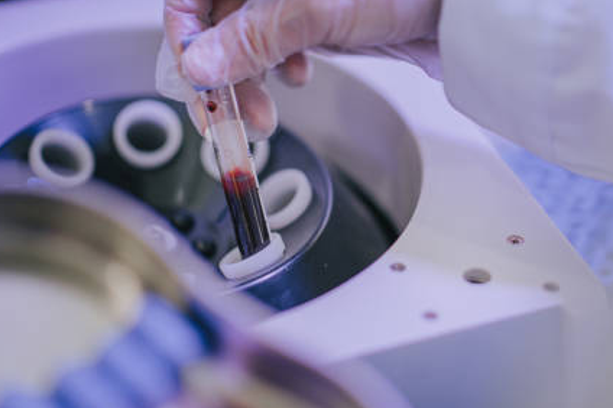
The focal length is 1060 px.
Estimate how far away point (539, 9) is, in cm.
44.1
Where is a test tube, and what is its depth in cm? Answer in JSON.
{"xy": [236, 170], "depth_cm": 47.9}
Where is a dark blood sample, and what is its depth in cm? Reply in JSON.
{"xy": [246, 211], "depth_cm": 48.1}
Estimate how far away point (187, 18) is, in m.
0.497
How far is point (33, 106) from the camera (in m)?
0.591
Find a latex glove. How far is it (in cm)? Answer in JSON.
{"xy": [302, 0], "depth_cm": 44.3}
